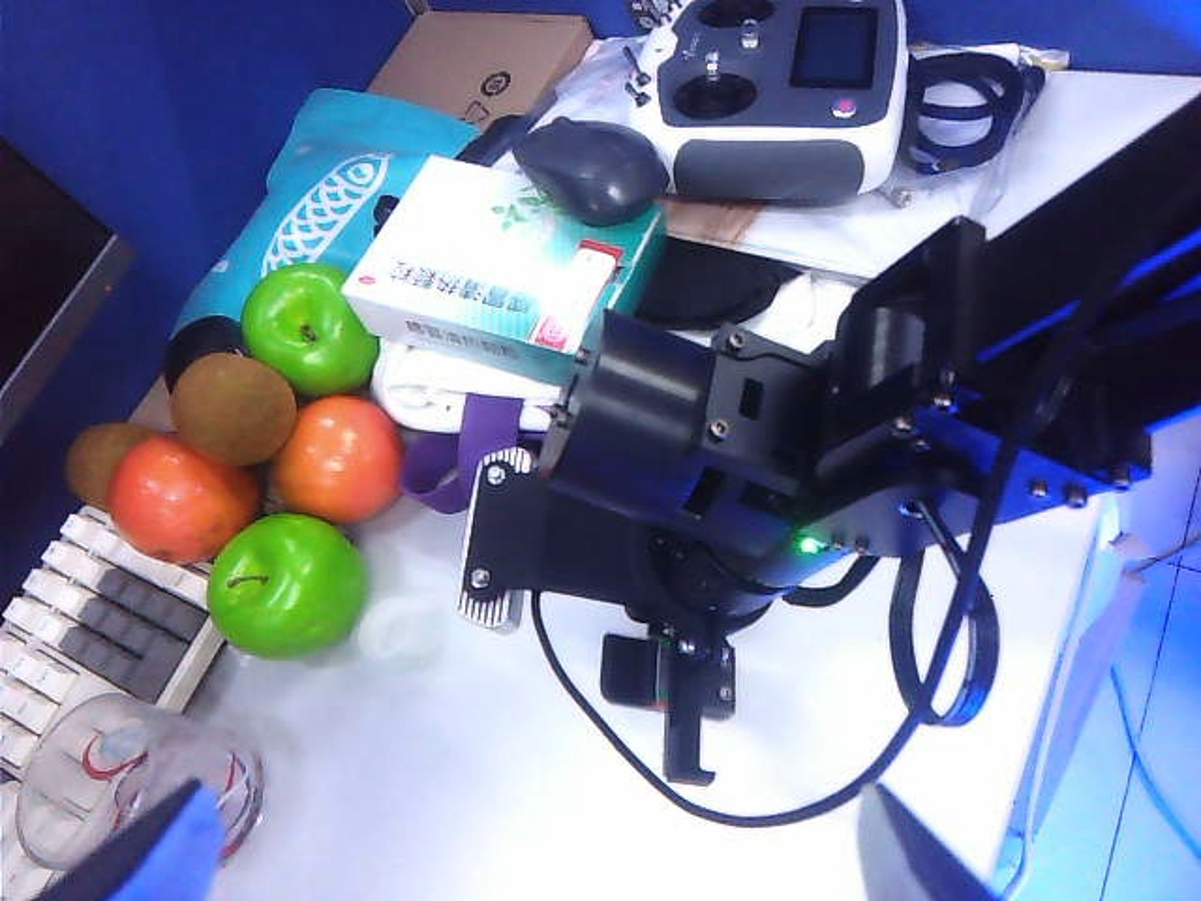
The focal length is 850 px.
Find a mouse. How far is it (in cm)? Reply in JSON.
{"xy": [590, 169], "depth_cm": 43.9}
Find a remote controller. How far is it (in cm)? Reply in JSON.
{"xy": [777, 85], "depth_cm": 47.0}
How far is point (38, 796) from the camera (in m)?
0.432
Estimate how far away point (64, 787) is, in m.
0.443
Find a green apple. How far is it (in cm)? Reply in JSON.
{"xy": [286, 586], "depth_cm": 45.5}
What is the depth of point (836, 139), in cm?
44.5
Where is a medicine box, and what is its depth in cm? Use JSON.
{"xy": [505, 282], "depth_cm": 44.7}
